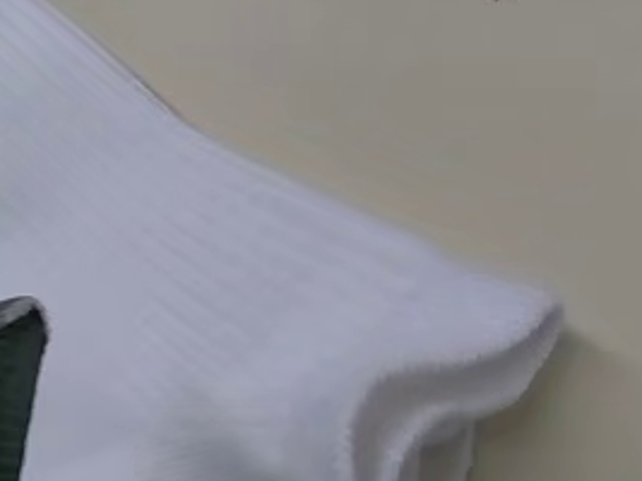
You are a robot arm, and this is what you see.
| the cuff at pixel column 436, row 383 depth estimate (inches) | 5.0 |
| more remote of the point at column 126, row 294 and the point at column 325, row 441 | point at column 126, row 294 |
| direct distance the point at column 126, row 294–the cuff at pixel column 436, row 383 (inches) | 2.2 |
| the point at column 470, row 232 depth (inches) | 5.9 |
